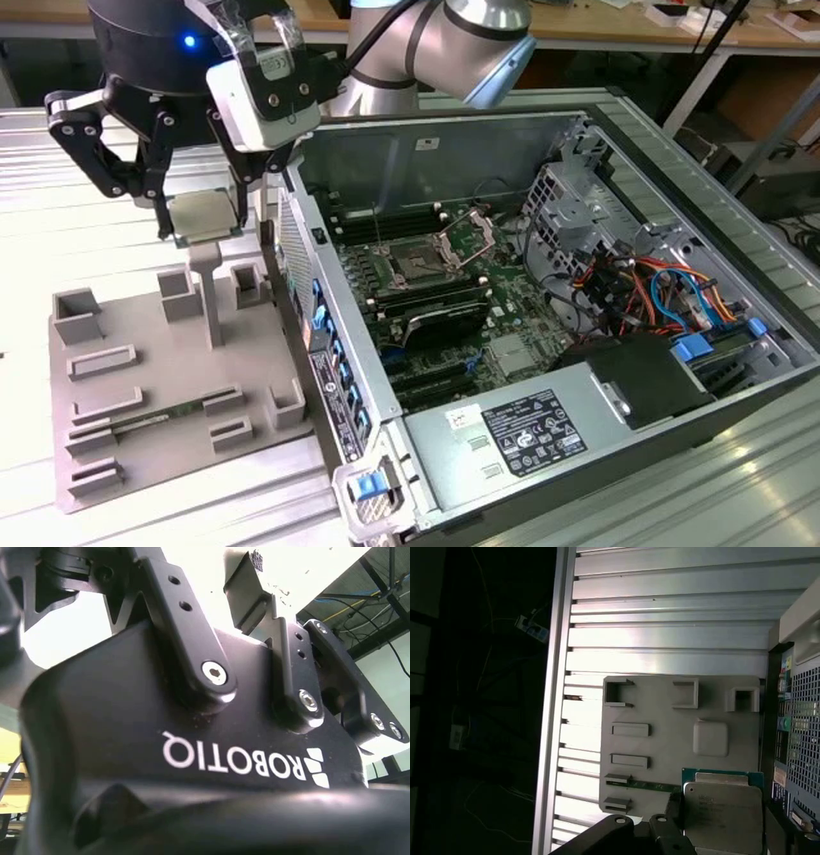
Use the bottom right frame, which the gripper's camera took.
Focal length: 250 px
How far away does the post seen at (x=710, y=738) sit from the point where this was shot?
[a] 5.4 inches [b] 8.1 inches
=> [b]
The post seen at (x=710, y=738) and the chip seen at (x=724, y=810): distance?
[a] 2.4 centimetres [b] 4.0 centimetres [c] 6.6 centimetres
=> [c]
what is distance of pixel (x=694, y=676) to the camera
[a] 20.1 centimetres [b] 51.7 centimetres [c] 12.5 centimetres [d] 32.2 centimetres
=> [d]
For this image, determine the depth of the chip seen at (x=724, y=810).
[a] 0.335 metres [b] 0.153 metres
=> [b]
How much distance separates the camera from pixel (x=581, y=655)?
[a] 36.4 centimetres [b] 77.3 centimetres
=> [a]
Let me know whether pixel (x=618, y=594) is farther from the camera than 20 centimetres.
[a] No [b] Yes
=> [b]
